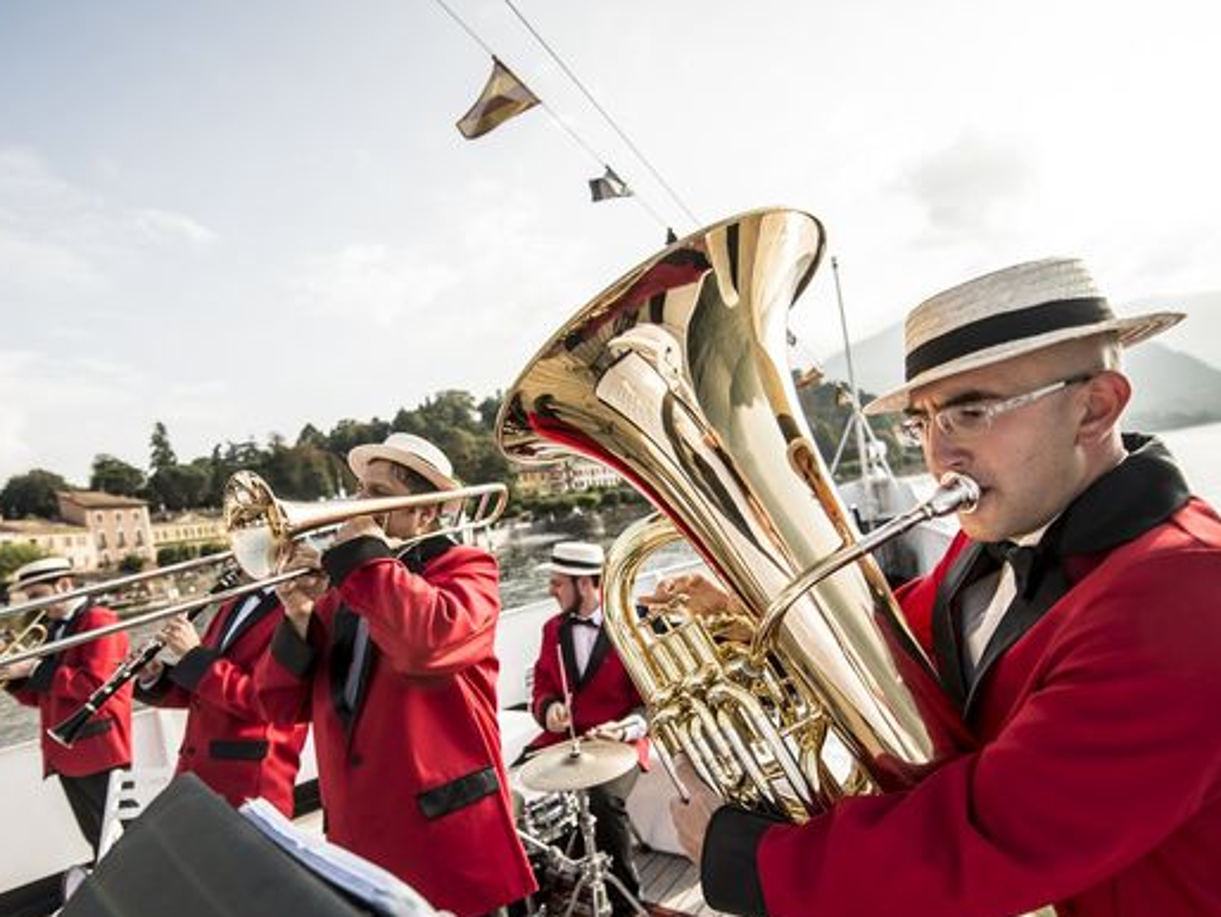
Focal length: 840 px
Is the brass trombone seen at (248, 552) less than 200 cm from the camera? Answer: yes
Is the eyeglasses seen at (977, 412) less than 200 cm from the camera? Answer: yes
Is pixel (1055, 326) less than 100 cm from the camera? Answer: yes
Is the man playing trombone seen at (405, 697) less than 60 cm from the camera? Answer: no
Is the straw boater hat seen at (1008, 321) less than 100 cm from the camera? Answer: yes
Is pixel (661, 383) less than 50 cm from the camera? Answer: no
